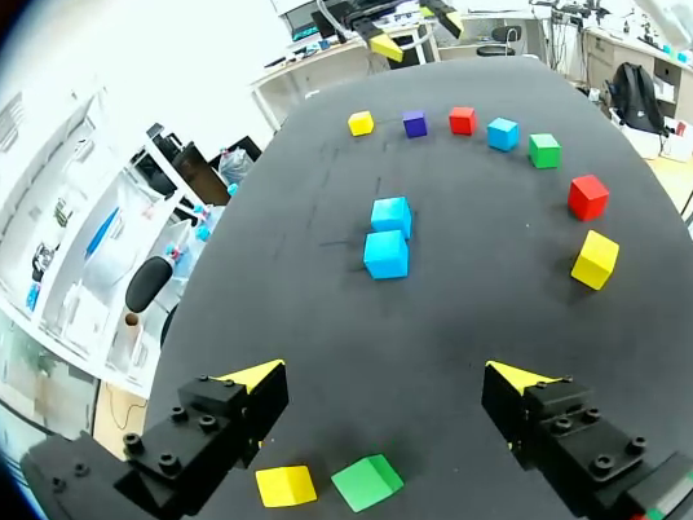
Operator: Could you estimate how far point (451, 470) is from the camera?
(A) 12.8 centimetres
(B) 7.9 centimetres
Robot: (A) 12.8 centimetres
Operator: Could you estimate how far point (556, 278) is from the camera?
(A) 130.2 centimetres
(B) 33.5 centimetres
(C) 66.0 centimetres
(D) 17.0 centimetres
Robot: (D) 17.0 centimetres
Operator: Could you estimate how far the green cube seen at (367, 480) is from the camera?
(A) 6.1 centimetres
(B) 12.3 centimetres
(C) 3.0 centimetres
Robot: (B) 12.3 centimetres
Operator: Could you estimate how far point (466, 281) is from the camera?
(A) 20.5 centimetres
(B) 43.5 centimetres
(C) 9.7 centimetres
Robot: (A) 20.5 centimetres
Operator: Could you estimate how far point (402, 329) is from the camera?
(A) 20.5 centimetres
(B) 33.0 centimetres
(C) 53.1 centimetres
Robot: (A) 20.5 centimetres
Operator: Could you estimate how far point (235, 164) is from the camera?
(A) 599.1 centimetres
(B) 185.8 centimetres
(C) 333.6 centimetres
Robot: (B) 185.8 centimetres
